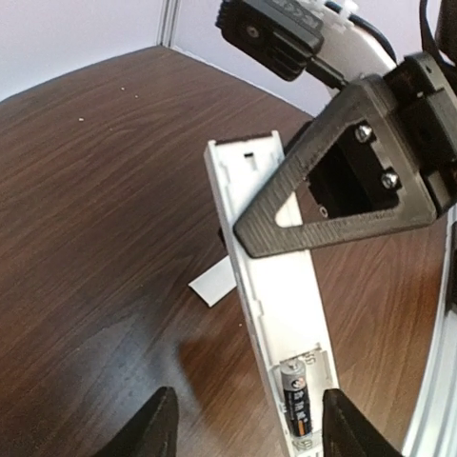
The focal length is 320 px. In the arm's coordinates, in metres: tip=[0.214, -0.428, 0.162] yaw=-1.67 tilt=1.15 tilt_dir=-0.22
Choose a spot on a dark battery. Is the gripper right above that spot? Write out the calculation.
Dark battery: at (291, 368)
Spot straight below the gripper: (195, 439)
Offset right in the picture ≈ 0.020 m
Offset up in the picture ≈ 0.018 m
Picture right, in the arm's axes = (cos(yaw), sin(yaw)) = (cos(-1.67), sin(-1.67)) = (-0.099, -0.995)
Picture up, in the arm's axes = (-sin(yaw), cos(yaw)) = (0.995, -0.099)
Move = offset right · picture right + offset up · picture up = 0.020 · (-0.099, -0.995) + 0.018 · (0.995, -0.099) = (0.016, -0.022) m
New position = tip + move = (0.214, -0.428) + (0.016, -0.022) = (0.230, -0.450) m
Length of the move = √(0.016² + (-0.022)²) = 0.027 m
Lined up (within 0.02 m)? 0.027 ≥ 0.02, so no
